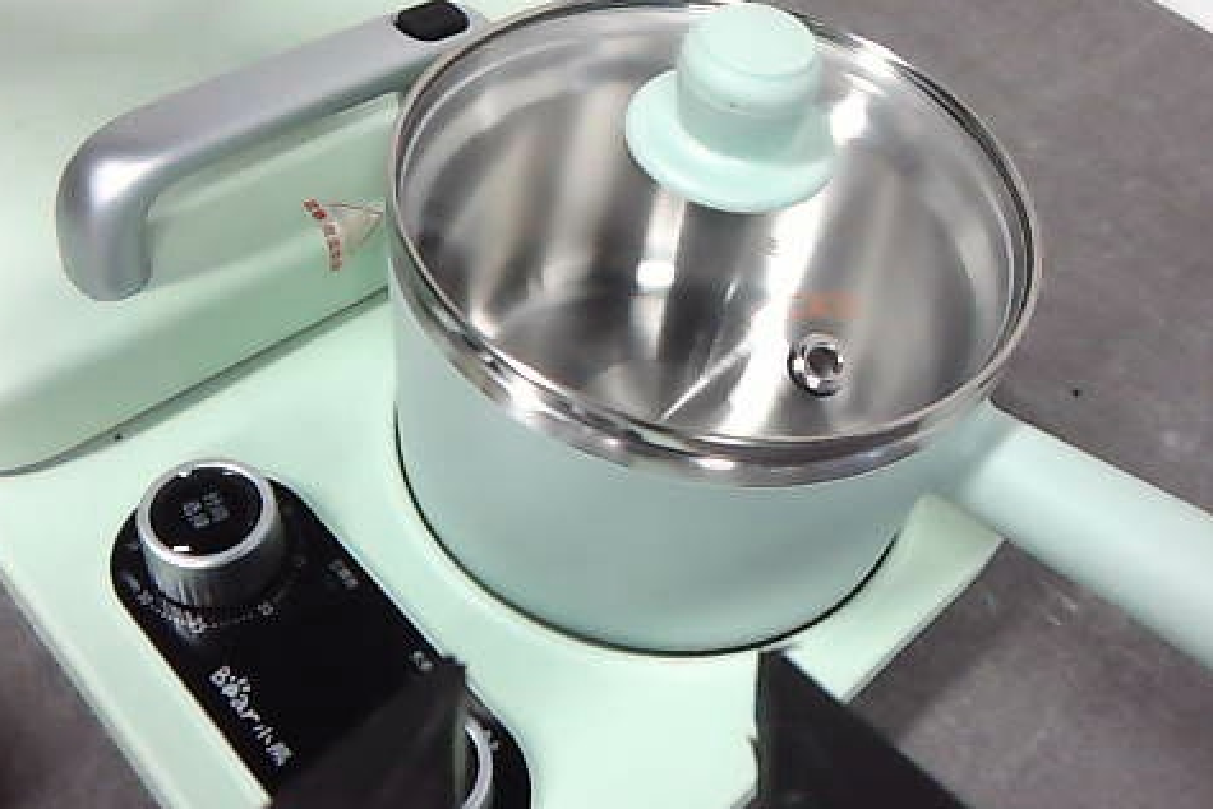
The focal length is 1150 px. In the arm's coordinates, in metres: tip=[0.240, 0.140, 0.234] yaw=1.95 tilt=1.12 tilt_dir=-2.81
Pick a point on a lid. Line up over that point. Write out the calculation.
Lid: pixel (721, 230)
Going straight down, the gripper lands: below the picture
Error right in the picture: about 0.031 m
Error up in the picture: about 0.151 m
Picture right, in the arm's axes = (cos(yaw), sin(yaw)) = (cos(1.95), sin(1.95)) = (-0.370, 0.929)
Picture up, in the arm's axes = (-sin(yaw), cos(yaw)) = (-0.929, -0.370)
Move = error right * picture right + error up * picture up = 0.031 * (-0.370, 0.929) + 0.151 * (-0.929, -0.370) = (-0.152, -0.027) m
New position = tip + move = (0.240, 0.140) + (-0.152, -0.027) = (0.088, 0.113) m
Length of the move = sqrt((-0.152)^2 + (-0.027)^2) = 0.154 m
Lined up before the move (within 0.02 m)? 0.154 >= 0.02, so no
